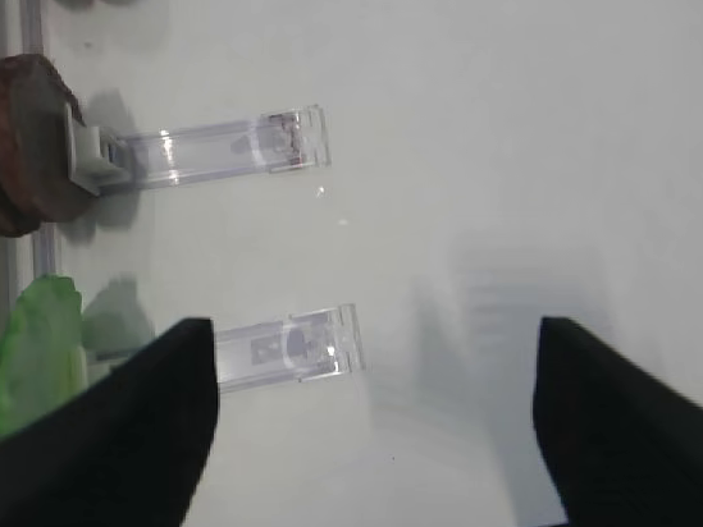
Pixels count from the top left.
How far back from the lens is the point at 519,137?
About 15.0 in.

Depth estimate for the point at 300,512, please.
About 13.8 in.

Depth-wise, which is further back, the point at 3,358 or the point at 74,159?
The point at 74,159.

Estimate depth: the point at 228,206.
About 14.9 in.

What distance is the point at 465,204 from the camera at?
About 14.8 in.

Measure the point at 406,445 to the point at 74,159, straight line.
About 9.3 in.

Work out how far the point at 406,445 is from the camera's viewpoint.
About 13.9 in.

